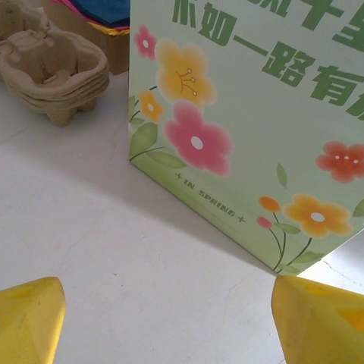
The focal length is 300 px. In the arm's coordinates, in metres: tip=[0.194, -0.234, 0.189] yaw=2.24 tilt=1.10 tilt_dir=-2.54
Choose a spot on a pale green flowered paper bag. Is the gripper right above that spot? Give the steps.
Pale green flowered paper bag: pixel (261, 114)
Going straight down, the gripper lands at: (140, 359)
Offset right in the image ≈ 0.062 m
Offset up in the image ≈ 0.115 m
Image right, in the arm's axes = (cos(yaw), sin(yaw)) = (cos(2.24), sin(2.24)) = (-0.620, 0.784)
Image up, in the arm's axes = (-sin(yaw), cos(yaw)) = (-0.784, -0.620)
Move = offset right × image right + offset up × image up = 0.062 × (-0.620, 0.784) + 0.115 × (-0.784, -0.620) = (-0.129, -0.023) m
New position = tip + move = (0.194, -0.234) + (-0.129, -0.023) = (0.065, -0.257) m
Length of the move = √((-0.129)² + (-0.023)²) = 0.131 m
Lined up (within 0.02 m)? 0.131 ≥ 0.02, so no
